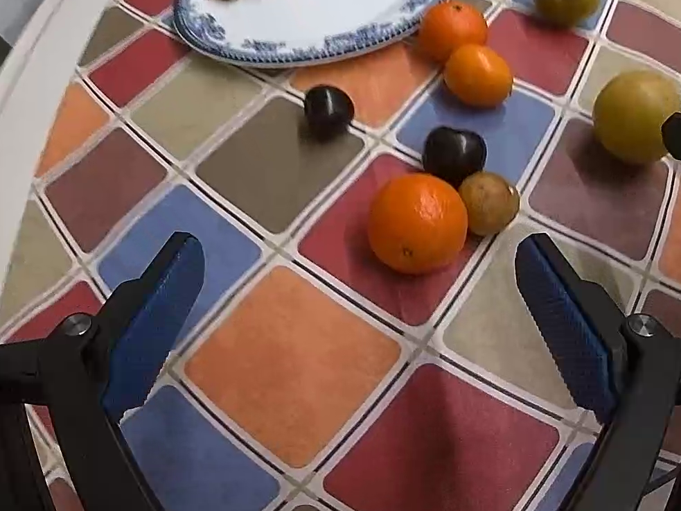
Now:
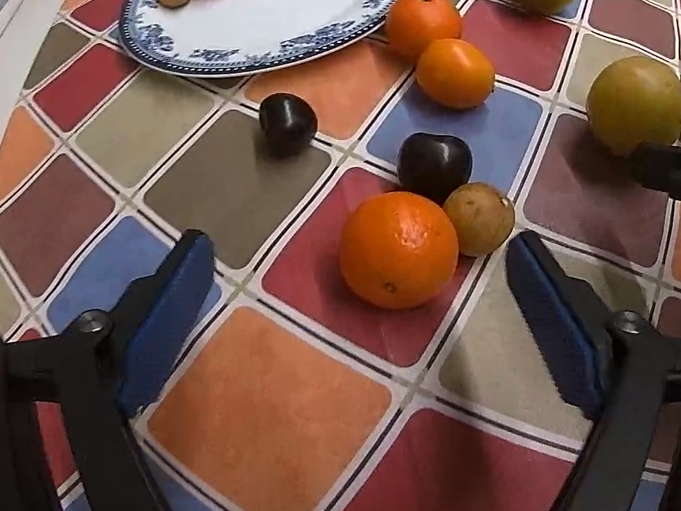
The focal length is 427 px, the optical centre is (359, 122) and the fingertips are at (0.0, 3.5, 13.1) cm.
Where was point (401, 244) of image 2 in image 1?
[420, 216]
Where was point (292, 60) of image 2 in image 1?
[334, 56]
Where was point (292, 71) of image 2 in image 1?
[334, 65]
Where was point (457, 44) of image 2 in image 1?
[481, 51]
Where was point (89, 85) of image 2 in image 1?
[143, 66]
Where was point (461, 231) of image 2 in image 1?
[472, 212]
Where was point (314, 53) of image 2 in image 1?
[354, 51]
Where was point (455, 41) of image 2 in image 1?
[480, 47]
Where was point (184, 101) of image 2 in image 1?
[235, 86]
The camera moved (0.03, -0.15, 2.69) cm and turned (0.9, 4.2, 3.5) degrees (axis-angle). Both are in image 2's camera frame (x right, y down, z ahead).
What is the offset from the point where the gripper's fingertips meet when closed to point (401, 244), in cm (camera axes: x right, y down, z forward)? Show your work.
Match in image 1: (420, 216)
Lens distortion: small
With the camera's turn undone = (420, 216) rotated by (-0.9, -4.2, -3.5) degrees = (394, 219)
Disparity in y = 219 - 244 = -25 px
Pixels from centre = 219 - 122 = 97 px
Depth = (focal length × move down - pixels from centre × move ahead) / disparity = (427 × (-0.15) - 97 × 2.69) / (-25) = (-64.05 - 260.93) / (-25) = -324.98 / (-25) = 13.0 cm
Right of the camera = (x - centre x) × depth / focal length = (401 - 359) × 13.0 / 427 = 1.3 cm
Down from the camera = (y - centre y) × depth / focal length = (244 - 122) × 13.0 / 427 = 3.7 cm
Offset = (right, down, depth) - fingertips = (1.3, 3.7, 13.0) - (0.0, 3.5, 13.1) = (1.3, 0.2, -0.1) cm
Between the fingers? yes
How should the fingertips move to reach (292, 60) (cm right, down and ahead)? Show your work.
Match in image 1: (334, 56)
Lens distortion: small
With the camera's turn undone = (334, 56) rotated by (-0.9, -4.2, -3.5) degrees = (299, 65)
Disparity in x = 299 - 292 = 7 px, too small to triangulate
Depth by eye ≈ 21.4 cm
Right of the camera = (x - centre x) × depth / focal length = (292 - 359) × 21.4 / 427 = -3.4 cm
Down from the camera = (y - centre y) × depth / focal length = (60 - 122) × 21.4 / 427 = -3.1 cm
Offset = (right, down, depth) - fingertips = (-3.4, -3.1, 21.4) - (0.0, 3.5, 13.1) = (-3.4, -6.6, 8.3) cm
Between the fingers? no
